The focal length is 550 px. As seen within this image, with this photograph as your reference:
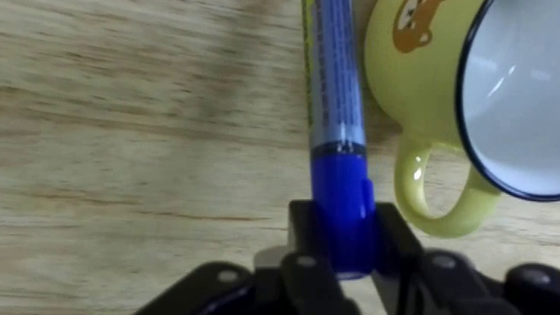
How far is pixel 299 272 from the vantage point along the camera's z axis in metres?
0.123

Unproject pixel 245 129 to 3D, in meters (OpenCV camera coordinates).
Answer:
(-0.016, -0.013, 0.258)

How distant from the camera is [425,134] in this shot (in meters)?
0.240

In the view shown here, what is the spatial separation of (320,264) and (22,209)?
165 millimetres

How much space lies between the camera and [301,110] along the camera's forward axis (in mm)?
263

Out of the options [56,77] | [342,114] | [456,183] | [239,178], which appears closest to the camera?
[342,114]

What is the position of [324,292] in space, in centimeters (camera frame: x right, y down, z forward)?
(0.9, 2.7, 11.2)

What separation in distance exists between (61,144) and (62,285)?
0.070 metres

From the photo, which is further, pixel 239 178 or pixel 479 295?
pixel 239 178

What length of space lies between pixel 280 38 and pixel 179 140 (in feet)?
0.212

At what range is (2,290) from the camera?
246 millimetres

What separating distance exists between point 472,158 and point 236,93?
4.13 inches

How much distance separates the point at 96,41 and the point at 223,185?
0.087 metres

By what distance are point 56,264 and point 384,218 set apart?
0.545 feet

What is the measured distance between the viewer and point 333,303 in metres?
0.104

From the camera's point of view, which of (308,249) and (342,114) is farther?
(342,114)

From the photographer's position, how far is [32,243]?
0.244 metres

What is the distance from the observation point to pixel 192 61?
0.790 ft

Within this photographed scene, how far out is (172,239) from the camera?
264 millimetres

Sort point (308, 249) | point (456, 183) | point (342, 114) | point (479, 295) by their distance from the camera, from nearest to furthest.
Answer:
point (479, 295)
point (308, 249)
point (342, 114)
point (456, 183)

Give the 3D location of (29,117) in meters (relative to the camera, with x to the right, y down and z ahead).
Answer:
(-0.105, -0.017, 0.227)

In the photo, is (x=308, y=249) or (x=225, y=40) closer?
(x=308, y=249)

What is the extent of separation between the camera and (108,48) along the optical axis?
0.229m
